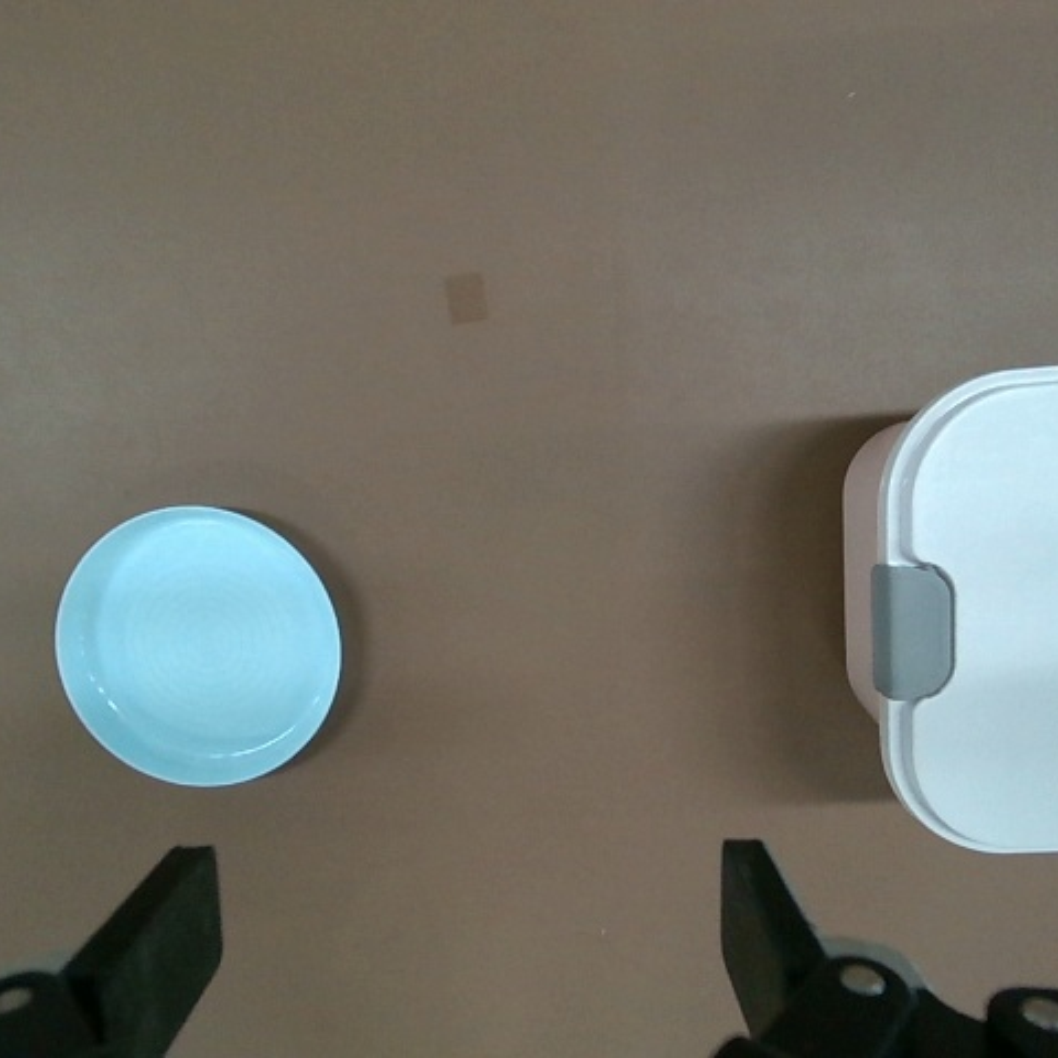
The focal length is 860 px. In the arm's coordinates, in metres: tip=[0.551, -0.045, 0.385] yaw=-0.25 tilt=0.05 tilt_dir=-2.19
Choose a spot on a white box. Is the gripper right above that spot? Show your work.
White box: at (1052, 640)
Spot straight below the gripper: (525, 552)
Gap right in the picture: about 0.252 m
Gap up in the picture: about -0.022 m
Picture right, in the arm's axes = (cos(yaw), sin(yaw)) = (cos(-0.25), sin(-0.25)) = (0.969, -0.247)
Picture up, in the arm's axes = (-sin(yaw), cos(yaw)) = (0.247, 0.969)
Move = gap right * picture right + gap up * picture up = 0.252 * (0.969, -0.247) + (-0.022) * (0.247, 0.969) = (0.239, -0.084) m
Goal = tip + move = (0.551, -0.045) + (0.239, -0.084) = (0.790, -0.129) m
Length of the move = sqrt(0.239^2 + (-0.084)^2) = 0.253 m
Lined up (within 0.02 m)? 0.253 >= 0.02, so no
